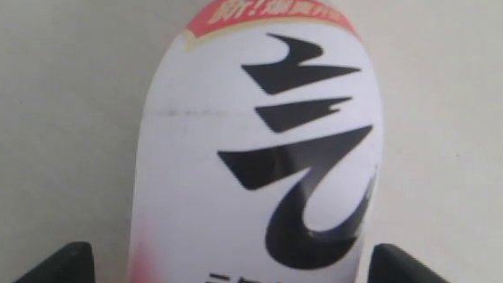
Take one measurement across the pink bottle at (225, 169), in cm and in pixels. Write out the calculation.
True size ≈ 5.6 cm
Edges: (137, 165), (376, 176)
Size in the image = sqrt((376 - 137)^2 + (176 - 165)^2) = 239 px
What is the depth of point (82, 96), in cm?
15.6
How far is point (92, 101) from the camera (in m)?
0.157
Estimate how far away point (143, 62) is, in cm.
15.9
